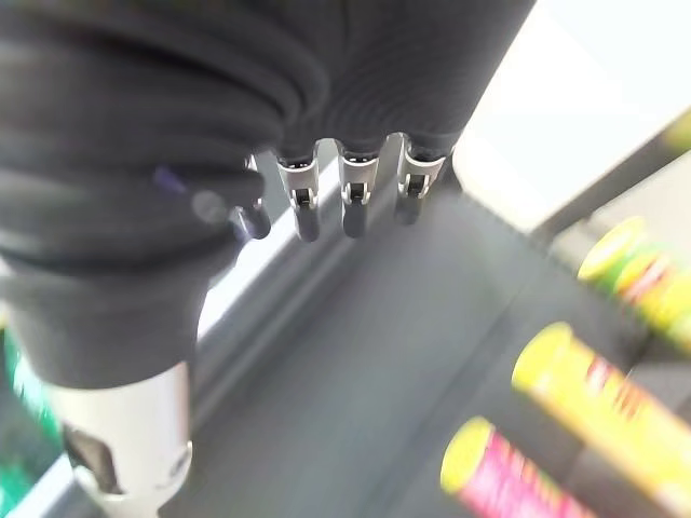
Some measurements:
(1) Please report the distance between the lens and point 370,198. Give it in millimetres. Just the number.
Solution: 473
(2) Point 158,262 vs point 400,330, which is nearer the lens?
Solution: point 158,262
(3) Tell me the distance between point 414,453 and point 591,427. Give it in millimetres. Just the number.
Solution: 249
(4) I need the depth offset of point 587,309 relative to point 591,427, please. Give it in millimetres. Just the number.
Solution: 204
(5) how far away is point 444,309 from the camera in this shot
Give it in millimetres. Just the number.
Solution: 564
